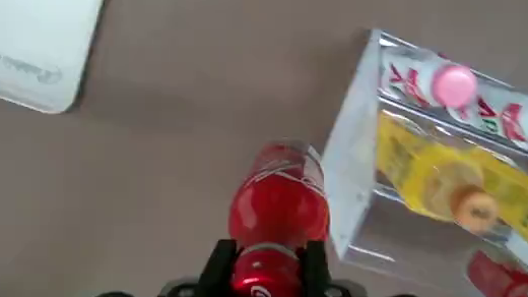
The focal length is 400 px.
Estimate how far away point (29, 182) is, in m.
0.558
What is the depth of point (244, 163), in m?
0.576
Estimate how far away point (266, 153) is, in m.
0.248
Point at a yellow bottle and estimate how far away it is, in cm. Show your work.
Position in the image: (439, 180)
Endpoints: (415, 210), (448, 147)
Size in the image = √((448 − 415)² + (210 − 147)²) = 71 px
Real size ≈ 5.8 cm
Depth = focal length × real size ÷ size in the image = 400 × 5.8 ÷ 71 = 32.7 cm
